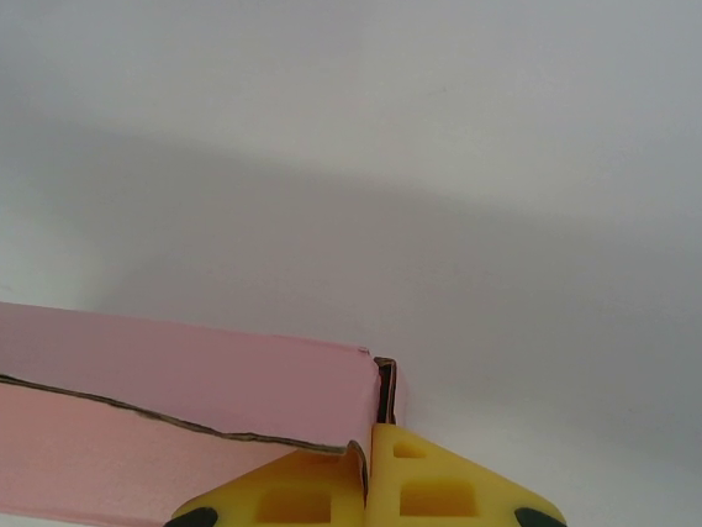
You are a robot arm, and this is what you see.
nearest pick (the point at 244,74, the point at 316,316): the point at 316,316
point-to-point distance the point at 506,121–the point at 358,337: 11.9cm
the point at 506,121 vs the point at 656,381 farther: the point at 506,121
